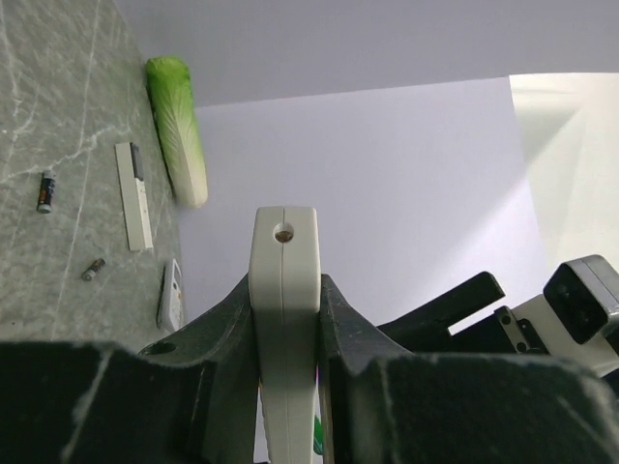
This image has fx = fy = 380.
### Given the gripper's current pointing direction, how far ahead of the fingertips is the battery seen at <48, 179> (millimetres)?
Something like 175 mm.

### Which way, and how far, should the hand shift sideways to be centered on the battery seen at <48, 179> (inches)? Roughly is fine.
Roughly 9 in to the left.

